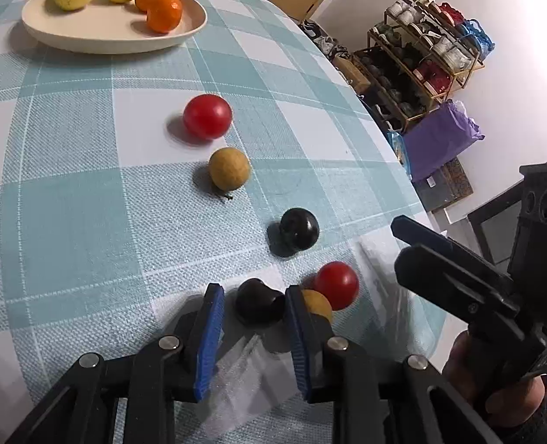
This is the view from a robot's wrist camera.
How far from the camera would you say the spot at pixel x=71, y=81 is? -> approximately 5.1 inches
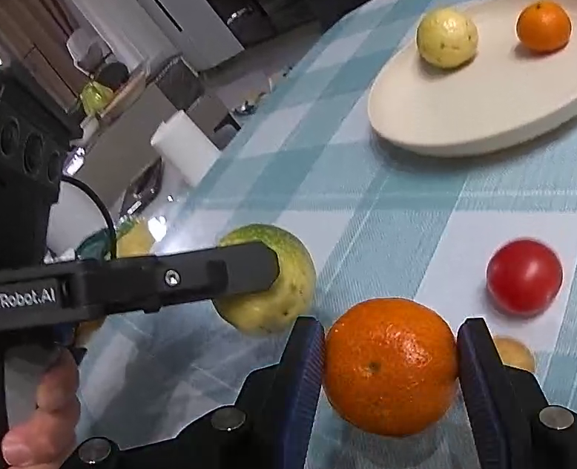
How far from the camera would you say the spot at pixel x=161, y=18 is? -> approximately 127.4 inches
